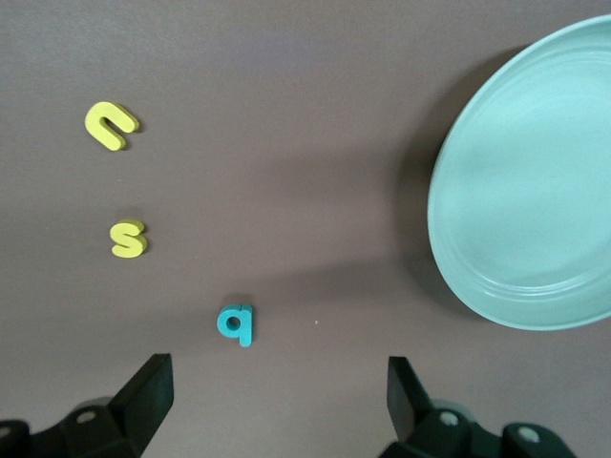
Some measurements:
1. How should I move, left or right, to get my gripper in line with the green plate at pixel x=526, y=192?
Right, no doubt.
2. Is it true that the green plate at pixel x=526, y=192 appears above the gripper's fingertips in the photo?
Yes.
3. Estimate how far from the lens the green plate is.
Roughly 24.8 centimeters from the viewpoint.
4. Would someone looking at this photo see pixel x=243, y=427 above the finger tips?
No.
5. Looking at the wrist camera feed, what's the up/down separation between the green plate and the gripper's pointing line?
7.5 centimeters up.
